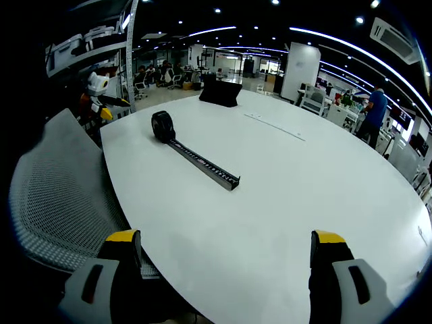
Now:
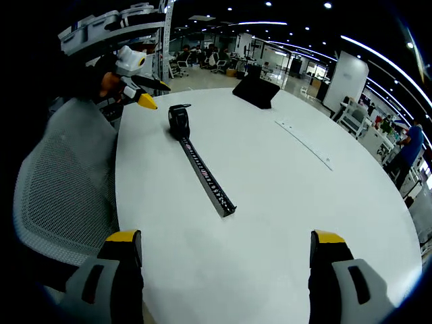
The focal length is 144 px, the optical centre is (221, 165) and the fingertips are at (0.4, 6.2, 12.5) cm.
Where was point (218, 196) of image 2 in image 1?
[220, 174]
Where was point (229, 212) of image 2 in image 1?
[235, 184]
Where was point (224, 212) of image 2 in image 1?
[230, 185]
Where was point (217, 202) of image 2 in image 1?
[221, 179]
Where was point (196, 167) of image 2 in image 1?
[191, 158]
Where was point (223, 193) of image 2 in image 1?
[224, 171]
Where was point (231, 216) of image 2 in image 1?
[238, 187]
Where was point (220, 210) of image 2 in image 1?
[226, 184]
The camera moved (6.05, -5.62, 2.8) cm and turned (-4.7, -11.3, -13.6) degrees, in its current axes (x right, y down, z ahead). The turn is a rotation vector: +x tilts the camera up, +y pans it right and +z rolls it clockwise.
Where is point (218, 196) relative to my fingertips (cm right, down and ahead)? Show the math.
Same point in image 1: (220, 174)
Lens distortion: small
Without the rotation = (220, 174) rotated by (4.7, 11.3, 13.6) degrees = (248, 165)
Disparity in y = 165 − 196 = -31 px
Pixels from centre = 165 − 165 = 0 px
Depth = (focal length × move down − pixels from centre × move ahead) / disparity = (144 × (-5.62) − 0 × 2.8) / (-31) = (-809.28 − 0) / (-31) = -809.28 / (-31) = 26.1 cm
Right of the camera = (x − centre x) × depth / focal length = (218 − 221) × 26.1 / 144 = -0.5 cm
Down from the camera = (y − centre y) × depth / focal length = (196 − 165) × 26.1 / 144 = 5.6 cm
Offset = (right, down, depth) − fingertips = (-0.5, 5.6, 26.1) − (0.4, 6.2, 12.5) = (-0.9, -0.6, 13.6) cm
Between the fingers? no
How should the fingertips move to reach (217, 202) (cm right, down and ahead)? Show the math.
Same point in image 1: (221, 179)
Lens distortion: small
Without the rotation = (221, 179) rotated by (4.7, 11.3, 13.6) degrees = (247, 170)
Disparity in y = 170 − 202 = -32 px
Pixels from centre = 170 − 165 = 5 px
Depth = (focal length × move down − pixels from centre × move ahead) / disparity = (144 × (-5.62) − 5 × 2.8) / (-32) = (-809.28 − 14) / (-32) = -823.28 / (-32) = 25.7 cm
Right of the camera = (x − centre x) × depth / focal length = (217 − 221) × 25.7 / 144 = -0.7 cm
Down from the camera = (y − centre y) × depth / focal length = (202 − 165) × 25.7 / 144 = 6.6 cm
Offset = (right, down, depth) − fingertips = (-0.7, 6.6, 25.7) − (0.4, 6.2, 12.5) = (-1.1, 0.4, 13.2) cm
Between the fingers? no
